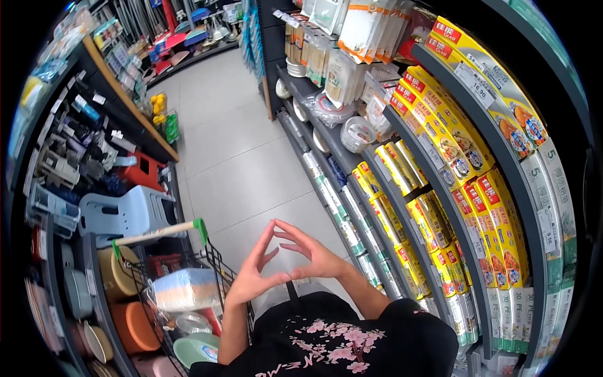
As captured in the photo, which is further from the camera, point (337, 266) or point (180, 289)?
point (180, 289)

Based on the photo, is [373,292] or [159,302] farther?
[159,302]

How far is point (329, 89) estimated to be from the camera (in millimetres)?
863

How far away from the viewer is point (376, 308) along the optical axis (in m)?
0.364

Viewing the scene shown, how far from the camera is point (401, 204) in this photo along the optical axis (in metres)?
0.639

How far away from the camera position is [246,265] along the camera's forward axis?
32.2 centimetres

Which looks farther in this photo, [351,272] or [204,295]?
[204,295]

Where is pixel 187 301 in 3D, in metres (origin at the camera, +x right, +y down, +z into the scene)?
(-0.396, 0.367, 0.485)

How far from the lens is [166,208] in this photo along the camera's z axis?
117.1 centimetres

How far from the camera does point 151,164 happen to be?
47.86 inches

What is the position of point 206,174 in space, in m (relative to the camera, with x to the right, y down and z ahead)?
(-0.951, -0.165, 1.694)

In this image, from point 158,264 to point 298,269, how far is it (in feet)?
3.789

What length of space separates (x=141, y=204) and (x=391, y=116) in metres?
1.303

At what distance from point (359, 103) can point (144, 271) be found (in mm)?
1579

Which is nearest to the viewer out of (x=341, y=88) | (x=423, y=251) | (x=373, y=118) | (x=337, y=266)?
(x=337, y=266)

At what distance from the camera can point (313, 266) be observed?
0.326 meters

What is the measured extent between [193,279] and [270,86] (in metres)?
1.465

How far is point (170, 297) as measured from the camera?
0.521 meters

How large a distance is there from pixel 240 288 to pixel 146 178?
1337 millimetres

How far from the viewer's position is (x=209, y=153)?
175.9 cm

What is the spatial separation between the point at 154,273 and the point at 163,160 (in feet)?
3.531

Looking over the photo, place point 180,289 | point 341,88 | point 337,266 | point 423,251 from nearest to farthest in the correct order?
point 337,266 < point 180,289 < point 423,251 < point 341,88

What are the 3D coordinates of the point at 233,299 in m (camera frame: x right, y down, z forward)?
(-0.133, 0.198, 0.299)
